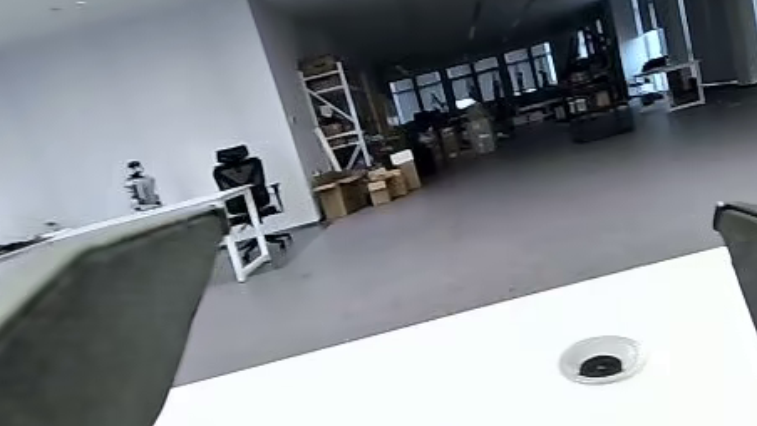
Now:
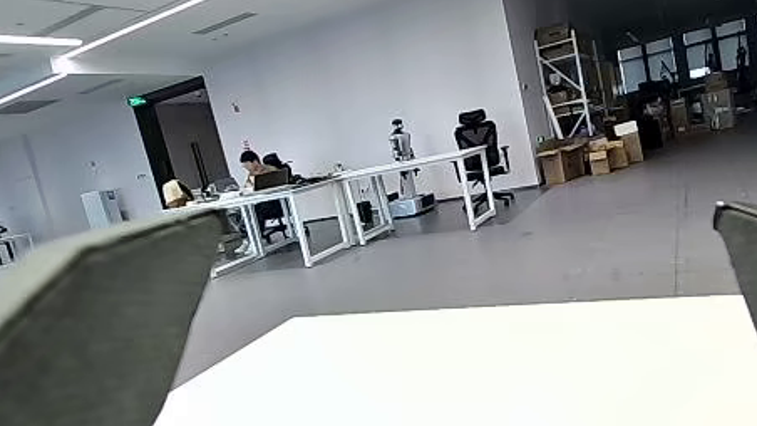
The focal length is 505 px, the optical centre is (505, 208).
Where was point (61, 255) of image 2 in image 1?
on the gripper
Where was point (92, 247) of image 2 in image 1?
on the gripper
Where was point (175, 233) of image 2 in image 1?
on the gripper
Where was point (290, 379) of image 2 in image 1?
out of view
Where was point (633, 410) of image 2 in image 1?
out of view
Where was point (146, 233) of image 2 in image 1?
on the gripper
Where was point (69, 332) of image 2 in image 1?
on the gripper
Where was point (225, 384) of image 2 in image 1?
out of view
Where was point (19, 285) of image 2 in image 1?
on the gripper
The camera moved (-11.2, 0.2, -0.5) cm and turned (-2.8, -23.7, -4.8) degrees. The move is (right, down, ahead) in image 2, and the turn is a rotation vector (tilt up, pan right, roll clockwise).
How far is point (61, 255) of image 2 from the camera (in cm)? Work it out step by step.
In image 1: it moves with the camera, so can't triangulate
Estimated depth ≈ 6.9 cm
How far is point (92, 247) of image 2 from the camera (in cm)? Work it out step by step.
In image 1: it moves with the camera, so can't triangulate
Estimated depth ≈ 7.1 cm
